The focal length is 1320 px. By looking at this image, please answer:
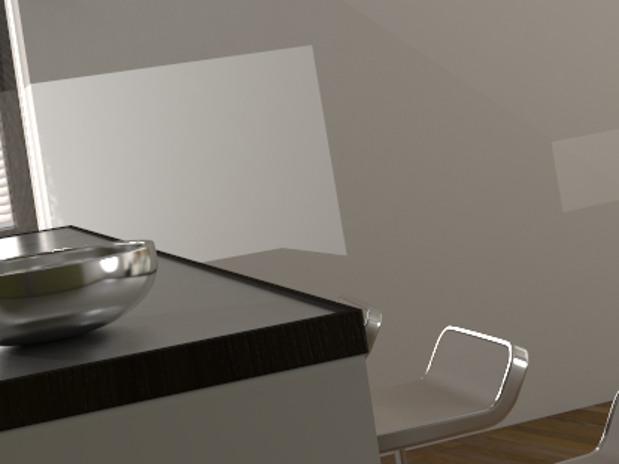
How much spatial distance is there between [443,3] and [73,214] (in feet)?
5.59

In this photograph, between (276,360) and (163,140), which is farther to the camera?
(163,140)

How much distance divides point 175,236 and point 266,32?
0.86m

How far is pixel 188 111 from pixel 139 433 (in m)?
3.58

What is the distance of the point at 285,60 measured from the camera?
515 cm

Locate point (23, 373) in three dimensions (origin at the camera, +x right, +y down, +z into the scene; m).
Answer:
(-0.33, 0.16, 1.55)

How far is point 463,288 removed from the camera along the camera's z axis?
17.7 feet

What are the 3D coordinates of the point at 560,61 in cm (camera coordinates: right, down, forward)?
(105, -71, 549)

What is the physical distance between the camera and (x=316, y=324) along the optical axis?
5.23 ft

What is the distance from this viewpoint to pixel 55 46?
4891mm

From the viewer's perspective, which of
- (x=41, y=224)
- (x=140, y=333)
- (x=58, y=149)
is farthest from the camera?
(x=41, y=224)

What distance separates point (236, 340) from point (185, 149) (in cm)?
353

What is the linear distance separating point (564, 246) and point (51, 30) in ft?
7.45

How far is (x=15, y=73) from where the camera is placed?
17.6ft

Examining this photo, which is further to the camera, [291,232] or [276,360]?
[291,232]

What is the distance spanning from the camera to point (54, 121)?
490 centimetres

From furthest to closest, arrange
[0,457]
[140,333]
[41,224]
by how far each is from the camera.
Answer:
[41,224], [140,333], [0,457]

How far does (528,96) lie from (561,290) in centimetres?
82

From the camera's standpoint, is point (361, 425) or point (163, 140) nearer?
point (361, 425)

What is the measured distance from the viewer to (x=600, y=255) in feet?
18.3

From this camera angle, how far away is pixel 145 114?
500 centimetres

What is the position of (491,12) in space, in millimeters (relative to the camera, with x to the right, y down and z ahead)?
(752, -905, 5393)

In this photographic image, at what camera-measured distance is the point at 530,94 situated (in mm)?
5456
